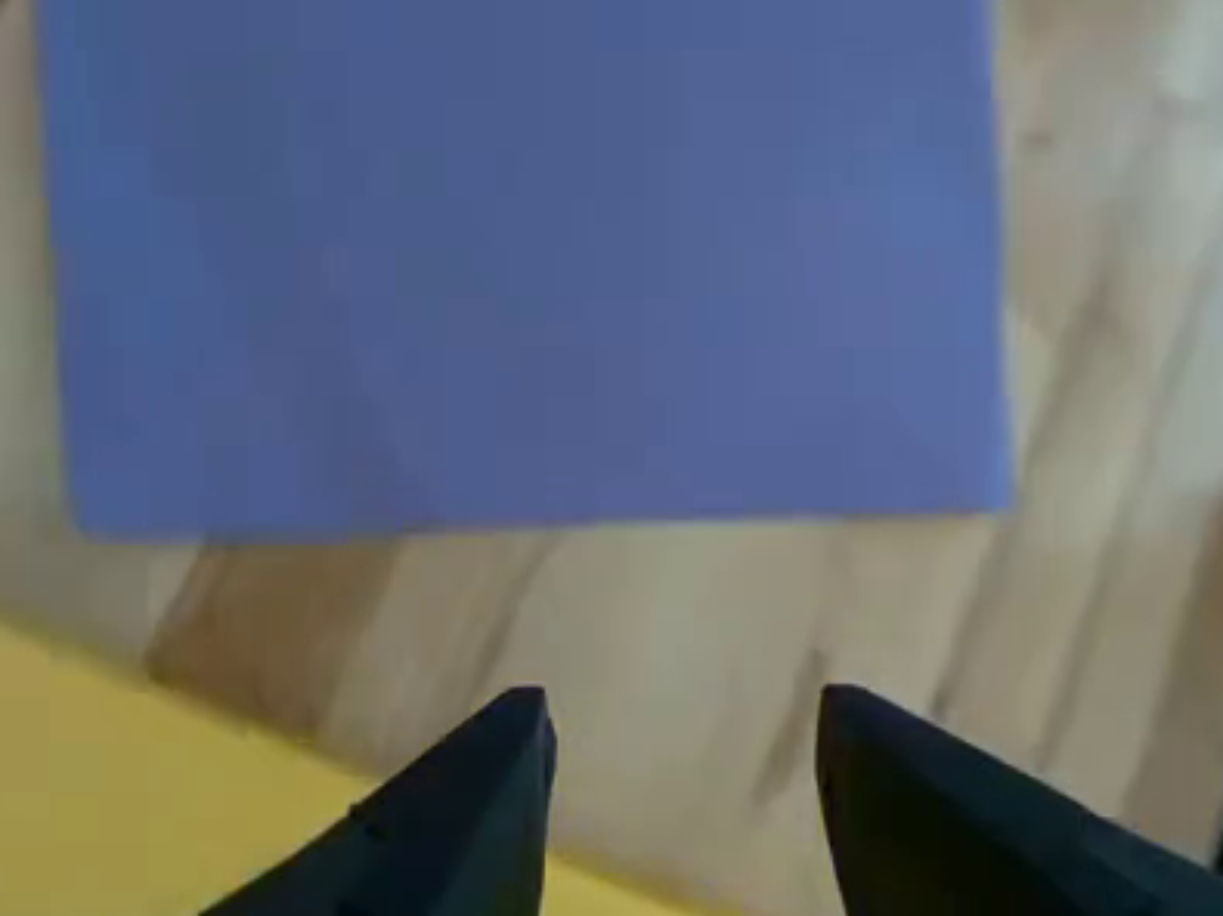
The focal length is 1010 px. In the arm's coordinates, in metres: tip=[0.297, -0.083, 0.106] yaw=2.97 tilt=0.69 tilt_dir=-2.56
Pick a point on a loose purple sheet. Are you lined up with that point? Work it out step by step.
Loose purple sheet: at (530, 252)
Where the gripper would land if lowered vertically: (394, 712)
Error right in the image ~ 0.024 m
Error up in the image ~ 0.094 m
Image right, in the arm's axes = (cos(yaw), sin(yaw)) = (cos(2.97), sin(2.97)) = (-0.985, 0.171)
Image up, in the arm's axes = (-sin(yaw), cos(yaw)) = (-0.171, -0.985)
Move = error right * image right + error up * image up = 0.024 * (-0.985, 0.171) + 0.094 * (-0.171, -0.985) = (-0.040, -0.088) m
Target = tip + move = (0.297, -0.083) + (-0.040, -0.088) = (0.257, -0.171) m
Distance to move = sqrt((-0.040)**2 + (-0.088)**2) = 0.097 m
Lined up (within 0.02 m)? 0.097 >= 0.02, so no
